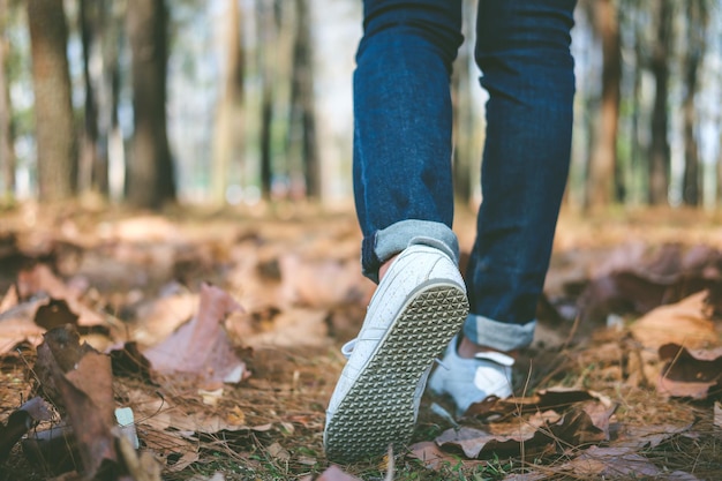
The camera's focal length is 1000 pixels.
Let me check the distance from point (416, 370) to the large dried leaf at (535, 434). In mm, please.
roughly 169 millimetres
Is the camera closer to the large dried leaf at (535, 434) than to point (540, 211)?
yes
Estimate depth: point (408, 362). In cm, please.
roughly 127.0 centimetres
